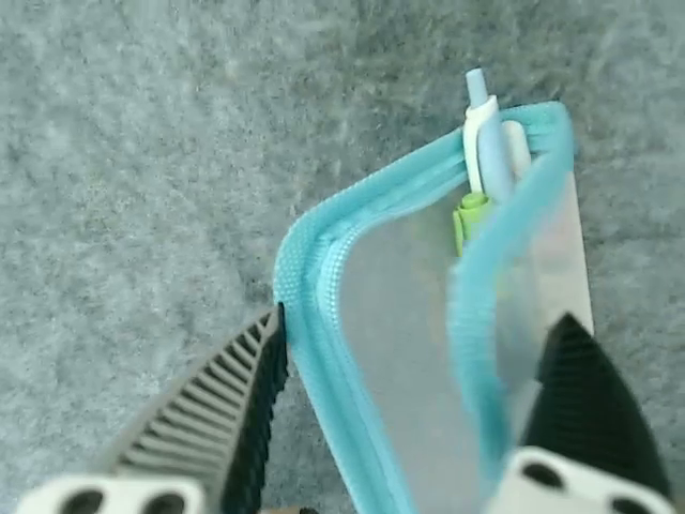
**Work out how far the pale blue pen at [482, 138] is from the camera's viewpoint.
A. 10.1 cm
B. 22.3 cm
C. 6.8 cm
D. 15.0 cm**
D.

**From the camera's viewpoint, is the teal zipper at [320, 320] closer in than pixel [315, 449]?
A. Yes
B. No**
A.

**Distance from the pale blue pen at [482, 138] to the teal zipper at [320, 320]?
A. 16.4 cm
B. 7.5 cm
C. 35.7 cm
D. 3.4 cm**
B.

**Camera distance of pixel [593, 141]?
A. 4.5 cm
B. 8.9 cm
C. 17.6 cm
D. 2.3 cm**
C.

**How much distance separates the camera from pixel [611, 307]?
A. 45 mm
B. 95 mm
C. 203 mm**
C.

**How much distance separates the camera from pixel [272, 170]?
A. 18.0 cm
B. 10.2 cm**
A.

